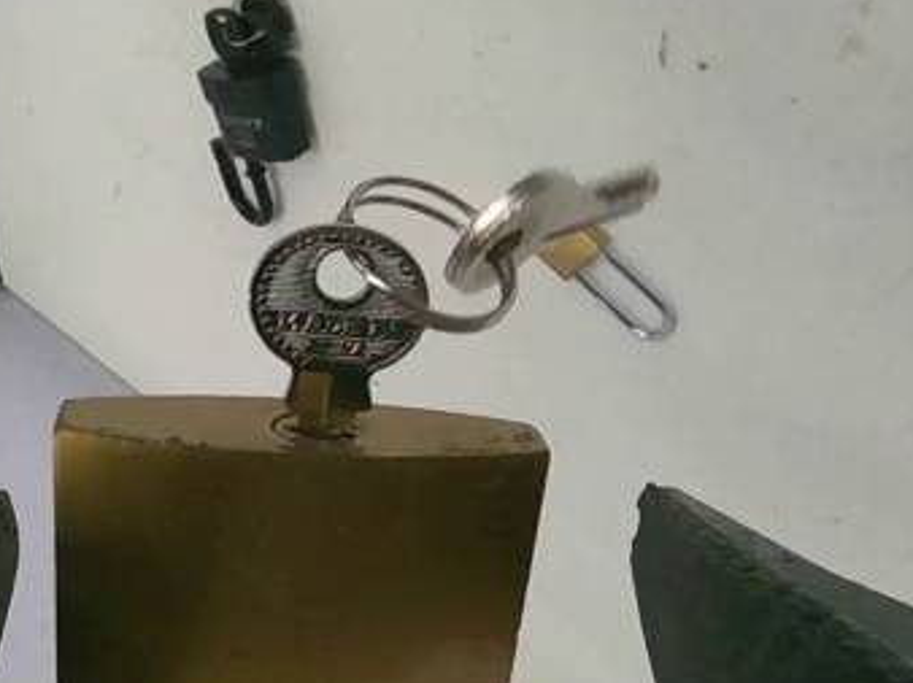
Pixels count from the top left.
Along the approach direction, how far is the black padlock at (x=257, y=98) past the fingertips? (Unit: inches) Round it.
Still 14 inches.

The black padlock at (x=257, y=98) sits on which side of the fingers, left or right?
The answer is left.

